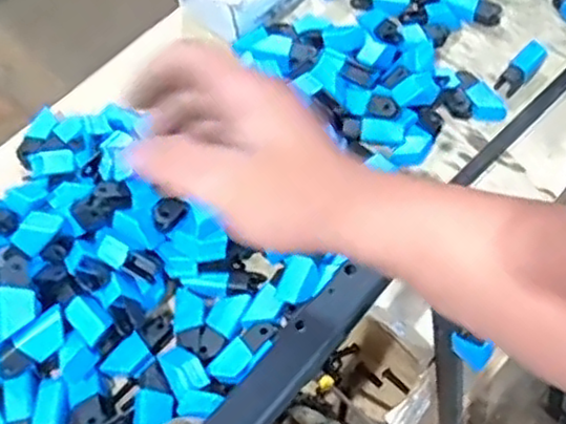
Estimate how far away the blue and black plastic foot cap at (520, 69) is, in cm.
95.1
